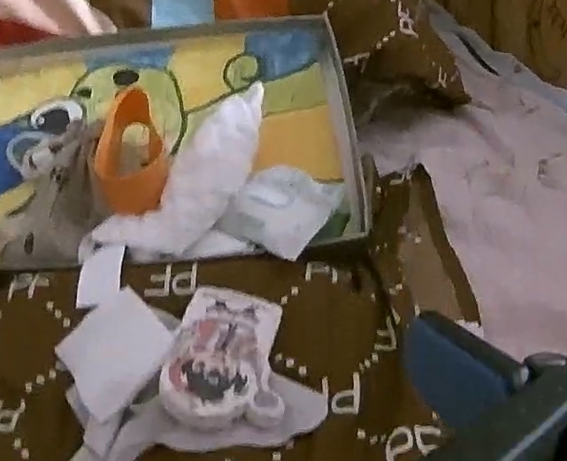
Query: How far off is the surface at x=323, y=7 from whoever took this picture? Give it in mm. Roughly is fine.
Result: I'd say 618 mm.
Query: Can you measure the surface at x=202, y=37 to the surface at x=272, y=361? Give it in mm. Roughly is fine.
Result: About 364 mm apart.
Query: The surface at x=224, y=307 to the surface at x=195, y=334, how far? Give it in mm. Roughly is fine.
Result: It's about 34 mm.
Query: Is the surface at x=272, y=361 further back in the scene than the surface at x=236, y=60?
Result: Nope
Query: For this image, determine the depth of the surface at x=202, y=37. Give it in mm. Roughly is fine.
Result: Close to 602 mm.
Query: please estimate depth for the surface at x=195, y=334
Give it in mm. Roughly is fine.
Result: It's 340 mm away.
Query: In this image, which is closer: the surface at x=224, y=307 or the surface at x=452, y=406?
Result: The nearer one is the surface at x=452, y=406.
